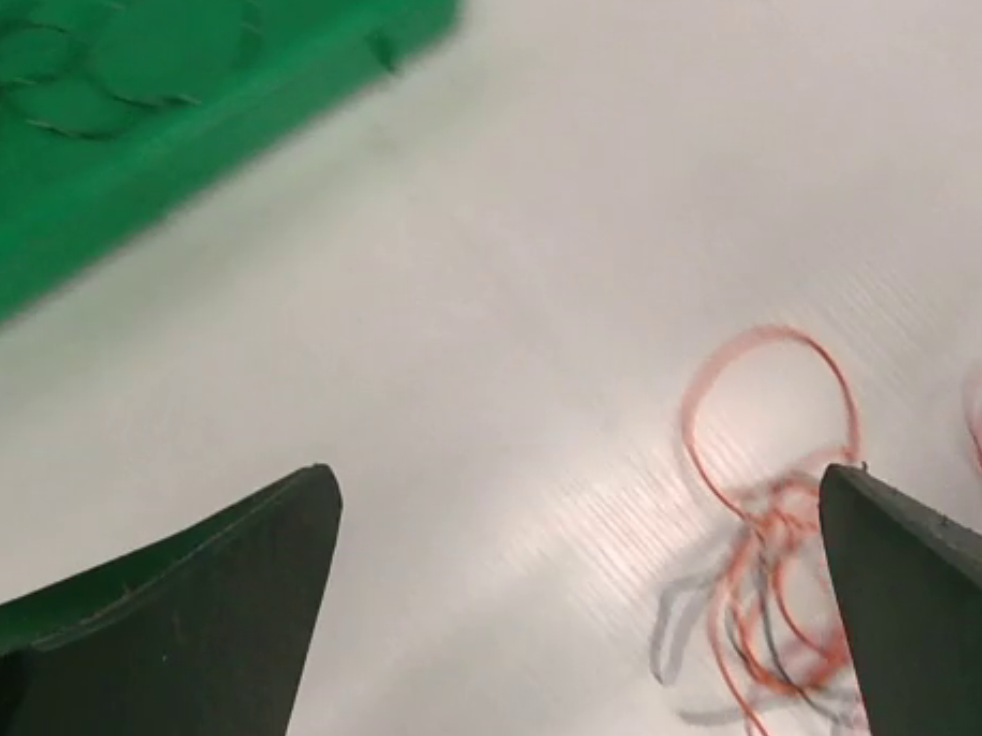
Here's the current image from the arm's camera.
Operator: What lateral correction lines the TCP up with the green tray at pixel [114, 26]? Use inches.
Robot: 8.1 inches to the left
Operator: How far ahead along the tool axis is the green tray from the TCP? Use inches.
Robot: 12.1 inches
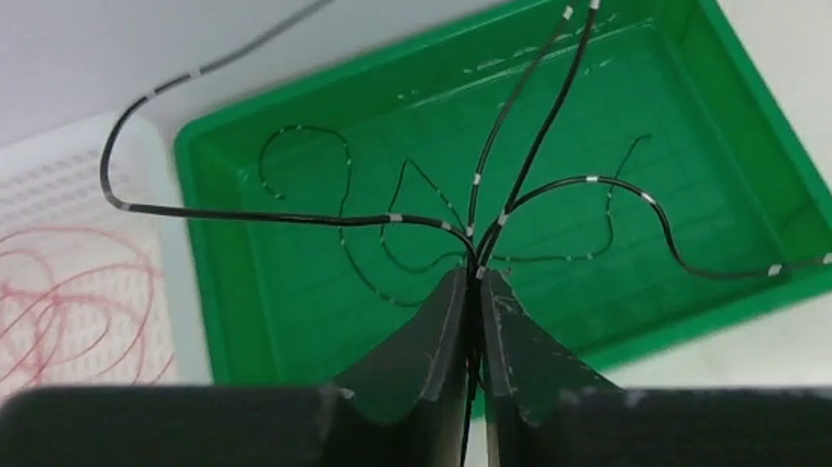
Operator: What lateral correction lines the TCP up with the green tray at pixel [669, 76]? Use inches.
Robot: 6.3 inches to the right
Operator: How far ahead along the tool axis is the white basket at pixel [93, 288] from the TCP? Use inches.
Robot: 6.4 inches
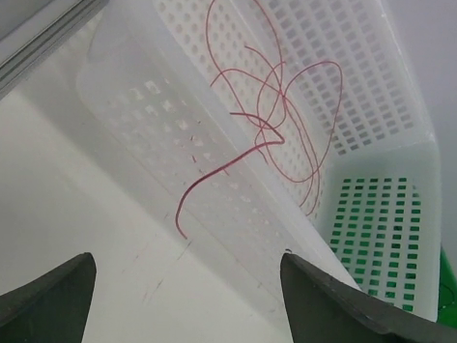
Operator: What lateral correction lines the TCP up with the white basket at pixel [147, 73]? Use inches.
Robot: 0.6 inches to the left
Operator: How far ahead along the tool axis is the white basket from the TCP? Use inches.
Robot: 2.5 inches
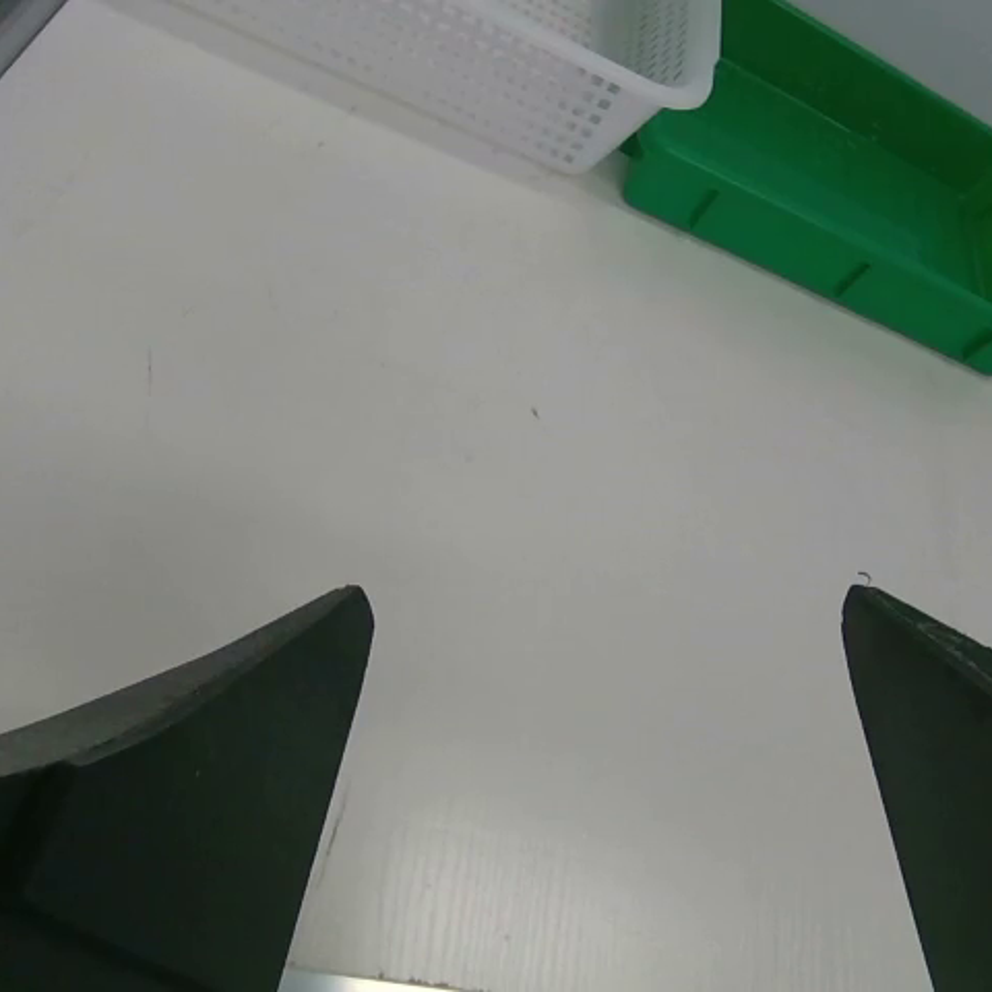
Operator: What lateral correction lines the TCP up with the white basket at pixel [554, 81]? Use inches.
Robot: 1.2 inches to the left
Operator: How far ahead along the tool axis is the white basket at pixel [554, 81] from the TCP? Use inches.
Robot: 15.1 inches
